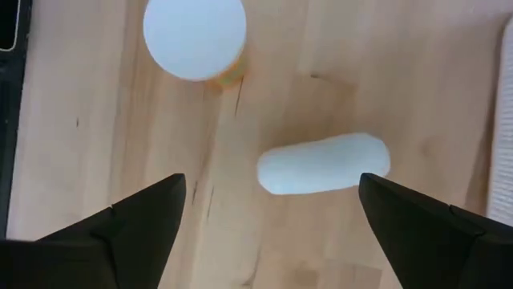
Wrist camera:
<question>With respect to the gripper, is the small white oblong bottle at pixel (322, 164) located on the left or on the right?
Options: right | left</question>
<answer>right</answer>
<question>how far sideways is the white round cap at pixel (195, 36) from the tool tip
Options: right 0.043m | left 0.043m</question>
<answer>left 0.043m</answer>
<question>Report the distance the white round cap at pixel (195, 36) lies ahead of the fingertips along the gripper's heading.
Options: 0.110m | 0.051m</question>
<answer>0.051m</answer>
<question>how far do the fingers have to go forward to get to the small white oblong bottle at pixel (322, 164)
Options: 0.049m | 0.033m | 0.072m</question>
<answer>0.072m</answer>
